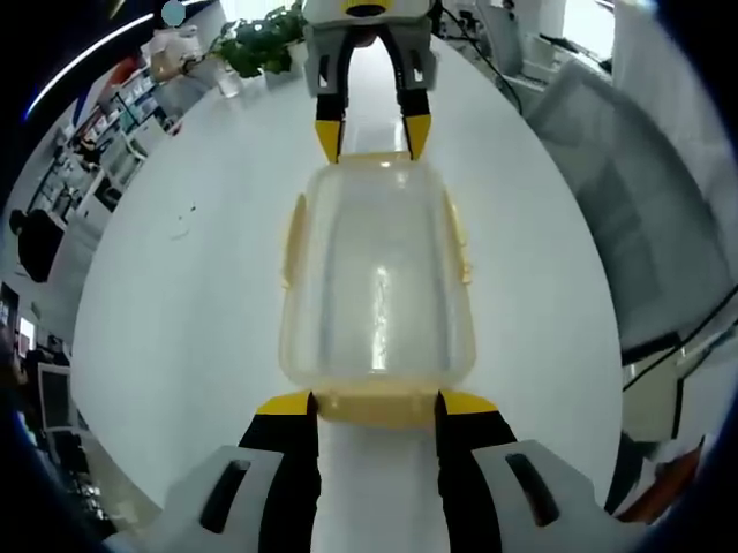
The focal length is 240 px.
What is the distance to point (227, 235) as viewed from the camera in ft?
0.904

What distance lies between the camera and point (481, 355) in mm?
188

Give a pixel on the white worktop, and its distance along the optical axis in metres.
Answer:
(185, 300), 0.245 metres

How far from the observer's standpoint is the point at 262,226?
27.3 cm

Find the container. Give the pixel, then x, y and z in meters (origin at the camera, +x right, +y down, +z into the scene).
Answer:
(378, 277), at (0.003, 0.000, 0.204)

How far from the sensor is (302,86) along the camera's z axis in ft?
1.549

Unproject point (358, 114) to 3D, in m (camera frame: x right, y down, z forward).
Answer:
(-0.030, -0.283, 0.360)

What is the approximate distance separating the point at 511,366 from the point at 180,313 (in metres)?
0.373

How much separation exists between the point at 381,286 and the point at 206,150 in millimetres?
528

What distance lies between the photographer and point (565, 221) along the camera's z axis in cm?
23.3

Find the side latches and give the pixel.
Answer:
(296,237)

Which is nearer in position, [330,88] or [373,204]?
[330,88]

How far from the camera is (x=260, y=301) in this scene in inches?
9.13

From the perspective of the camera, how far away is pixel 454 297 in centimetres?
19.5

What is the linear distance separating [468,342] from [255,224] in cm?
27.2

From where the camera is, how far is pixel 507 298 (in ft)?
0.675

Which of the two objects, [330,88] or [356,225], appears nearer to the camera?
[330,88]

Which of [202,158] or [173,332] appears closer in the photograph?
[173,332]

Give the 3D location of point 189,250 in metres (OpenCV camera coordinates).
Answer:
(-0.267, -0.038, 0.277)

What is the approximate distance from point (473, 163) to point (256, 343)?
0.335 meters
